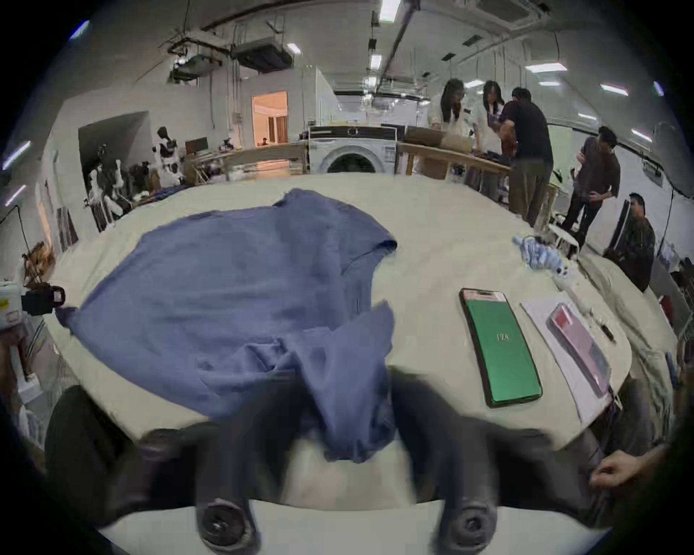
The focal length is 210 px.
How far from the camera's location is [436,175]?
180.6 cm

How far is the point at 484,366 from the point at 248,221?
1.493 feet

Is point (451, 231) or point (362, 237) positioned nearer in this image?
point (362, 237)

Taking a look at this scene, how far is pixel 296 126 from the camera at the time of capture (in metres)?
4.75

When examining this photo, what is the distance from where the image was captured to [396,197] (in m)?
0.60

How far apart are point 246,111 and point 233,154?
17.964 ft

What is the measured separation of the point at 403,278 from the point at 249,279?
213 mm

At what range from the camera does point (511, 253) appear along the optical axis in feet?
1.17

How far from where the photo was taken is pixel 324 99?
502.1 cm

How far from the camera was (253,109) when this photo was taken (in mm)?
4364

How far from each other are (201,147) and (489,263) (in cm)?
620.7

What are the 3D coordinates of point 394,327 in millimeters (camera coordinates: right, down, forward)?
(52, 54, 215)

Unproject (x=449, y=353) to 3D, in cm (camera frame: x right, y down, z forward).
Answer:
(10.6, 7.8, 18.7)

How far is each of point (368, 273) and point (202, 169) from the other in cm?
464.6

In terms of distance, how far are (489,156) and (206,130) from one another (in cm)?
649.6

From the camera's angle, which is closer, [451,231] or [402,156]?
[451,231]

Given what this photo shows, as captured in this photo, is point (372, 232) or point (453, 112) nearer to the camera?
point (372, 232)

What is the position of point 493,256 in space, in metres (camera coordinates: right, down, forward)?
(0.289, -0.042, 0.339)

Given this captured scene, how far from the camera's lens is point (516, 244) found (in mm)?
398

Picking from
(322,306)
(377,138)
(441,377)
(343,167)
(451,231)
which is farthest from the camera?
(343,167)

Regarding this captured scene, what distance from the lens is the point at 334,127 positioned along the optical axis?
1107 millimetres

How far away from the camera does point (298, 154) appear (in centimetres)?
137.1

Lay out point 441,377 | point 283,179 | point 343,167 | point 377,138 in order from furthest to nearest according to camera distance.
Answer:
point 343,167 → point 377,138 → point 283,179 → point 441,377
